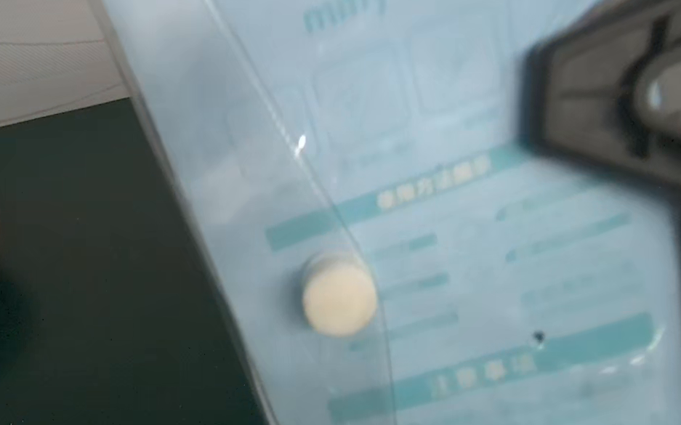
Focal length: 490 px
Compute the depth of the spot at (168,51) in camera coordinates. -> 7.4 centimetres
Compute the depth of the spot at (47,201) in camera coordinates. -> 39.3 centimetres
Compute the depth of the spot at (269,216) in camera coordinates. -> 8.2 centimetres
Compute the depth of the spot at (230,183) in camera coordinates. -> 8.0 centimetres
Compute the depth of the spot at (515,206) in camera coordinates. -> 8.6 centimetres
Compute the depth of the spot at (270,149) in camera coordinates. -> 7.9 centimetres
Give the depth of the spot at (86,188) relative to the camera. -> 41.3 centimetres
